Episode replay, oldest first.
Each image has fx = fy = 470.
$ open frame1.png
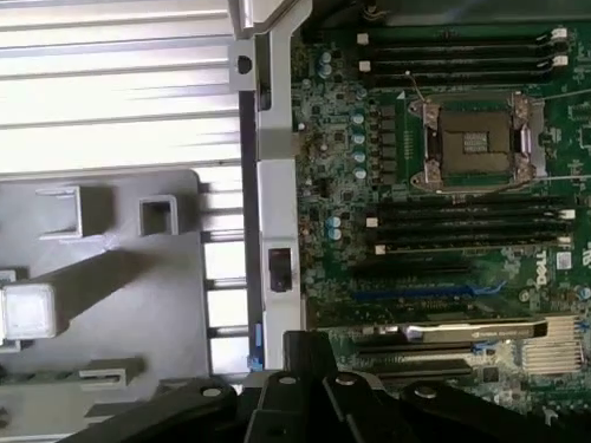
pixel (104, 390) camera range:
0.365 m.
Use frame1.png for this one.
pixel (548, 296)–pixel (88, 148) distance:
0.385 m.
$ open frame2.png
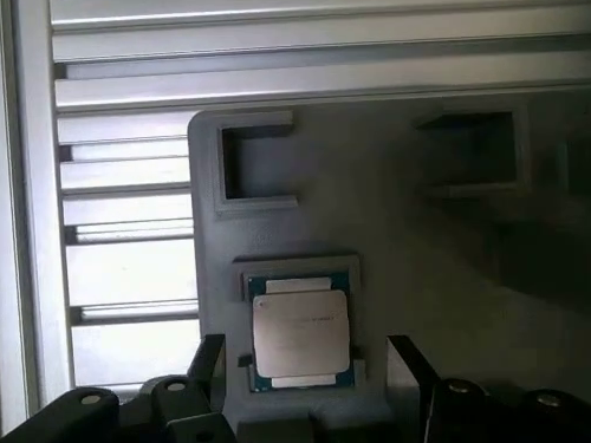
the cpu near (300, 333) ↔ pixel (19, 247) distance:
0.140 m.
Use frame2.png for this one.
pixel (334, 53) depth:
0.222 m.
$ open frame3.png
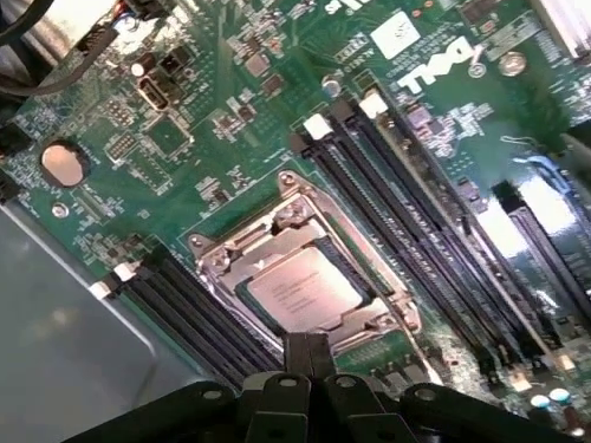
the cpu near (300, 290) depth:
0.217 m.
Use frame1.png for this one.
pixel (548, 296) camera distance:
0.379 m.
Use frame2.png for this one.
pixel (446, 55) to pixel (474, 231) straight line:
0.085 m.
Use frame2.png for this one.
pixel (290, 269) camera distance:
0.208 m.
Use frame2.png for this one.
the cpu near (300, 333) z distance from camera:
0.204 m.
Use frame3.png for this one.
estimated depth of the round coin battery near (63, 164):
0.204 m.
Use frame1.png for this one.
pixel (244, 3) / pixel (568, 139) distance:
0.291 m.
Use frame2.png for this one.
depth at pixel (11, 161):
0.212 m.
